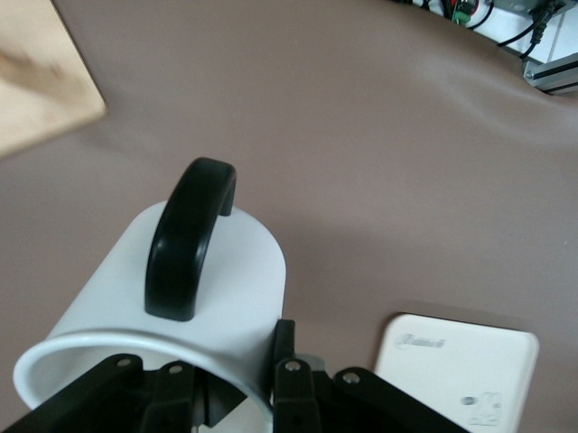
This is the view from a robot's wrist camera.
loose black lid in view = No
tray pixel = column 461, row 370
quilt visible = No
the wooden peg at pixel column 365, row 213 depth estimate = Can't see any wooden peg
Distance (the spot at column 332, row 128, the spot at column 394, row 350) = 36.2 cm
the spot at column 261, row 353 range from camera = 12.9 cm
